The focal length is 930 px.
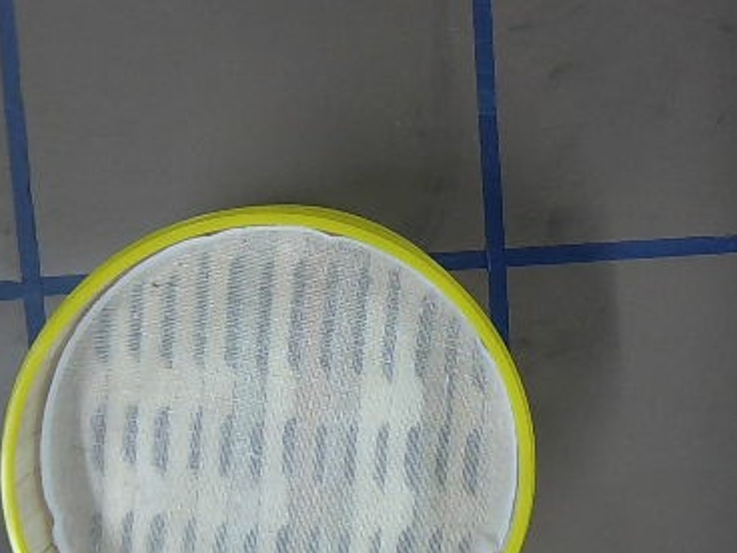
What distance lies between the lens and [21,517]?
40.5 centimetres

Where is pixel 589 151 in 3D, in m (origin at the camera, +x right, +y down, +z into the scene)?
(0.119, -0.067, 0.491)

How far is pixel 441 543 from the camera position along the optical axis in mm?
419

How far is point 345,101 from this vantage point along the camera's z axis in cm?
49.3

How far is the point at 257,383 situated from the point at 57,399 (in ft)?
0.285

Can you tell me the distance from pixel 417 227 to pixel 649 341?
14.3 centimetres

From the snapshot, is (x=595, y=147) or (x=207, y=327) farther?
(x=595, y=147)

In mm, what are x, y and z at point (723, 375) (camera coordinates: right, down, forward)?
(197, 55, 498)

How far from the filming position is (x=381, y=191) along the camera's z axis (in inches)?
19.53

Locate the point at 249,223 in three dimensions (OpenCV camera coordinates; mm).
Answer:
(-49, -22, 389)

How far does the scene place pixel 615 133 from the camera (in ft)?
1.606

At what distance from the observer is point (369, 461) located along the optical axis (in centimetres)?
42.1

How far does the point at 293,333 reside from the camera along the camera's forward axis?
1.369ft

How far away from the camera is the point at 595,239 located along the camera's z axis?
494 mm

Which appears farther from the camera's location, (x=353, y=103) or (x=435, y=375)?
(x=353, y=103)

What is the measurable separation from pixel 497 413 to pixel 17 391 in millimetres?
203

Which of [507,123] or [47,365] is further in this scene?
[507,123]

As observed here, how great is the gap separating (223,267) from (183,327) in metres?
0.032

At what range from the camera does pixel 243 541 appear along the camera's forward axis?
426 mm

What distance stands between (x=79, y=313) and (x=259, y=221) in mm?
84

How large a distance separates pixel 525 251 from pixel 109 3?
0.821 feet
